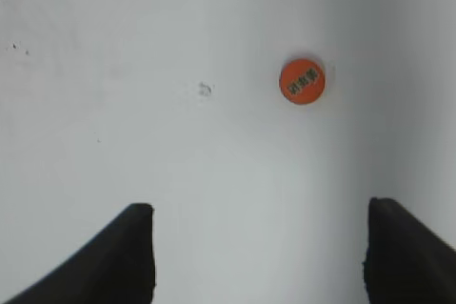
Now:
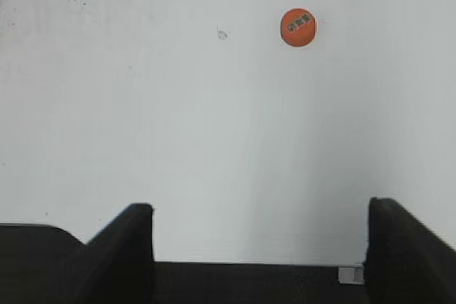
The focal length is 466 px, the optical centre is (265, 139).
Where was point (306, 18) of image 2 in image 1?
[311, 75]
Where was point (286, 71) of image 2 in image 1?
[288, 138]
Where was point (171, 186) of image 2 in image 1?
[169, 279]
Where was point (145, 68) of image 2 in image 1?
[118, 140]
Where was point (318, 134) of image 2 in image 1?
[328, 217]
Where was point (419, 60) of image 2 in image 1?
out of view
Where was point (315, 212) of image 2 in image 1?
out of view
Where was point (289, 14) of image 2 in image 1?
[290, 69]
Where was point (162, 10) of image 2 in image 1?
[127, 59]
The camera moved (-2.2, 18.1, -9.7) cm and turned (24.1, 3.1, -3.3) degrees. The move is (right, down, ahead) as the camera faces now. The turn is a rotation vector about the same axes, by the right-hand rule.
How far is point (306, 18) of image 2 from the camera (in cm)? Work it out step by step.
In image 1: (311, 75)
Lens distortion: small
Corrected for the turn = (311, 75) rotated by (-24.1, -3.1, 3.3) degrees = (284, 277)
Disparity in y = 277 - 18 = 259 px
Pixels from centre = 277 - 139 = 138 px
Depth = (focal length × move down - pixels from centre × move ahead) / disparity = (466 × 18.1 - 138 × (-9.7)) / 259 = (8434.6 - (-1338.6)) / 259 = 9773.2 / 259 = 37.7 cm
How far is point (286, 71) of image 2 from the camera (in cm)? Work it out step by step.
In image 1: (288, 138)
Lens distortion: small
Corrected for the turn = (288, 138) rotated by (-24.1, -3.1, 3.3) degrees = (257, 347)
Disparity in y = 347 - 71 = 276 px
Pixels from centre = 347 - 139 = 208 px
Depth = (focal length × move down - pixels from centre × move ahead) / disparity = (466 × 18.1 - 208 × (-9.7)) / 276 = (8434.6 - (-2017.6)) / 276 = 10452.2 / 276 = 37.9 cm
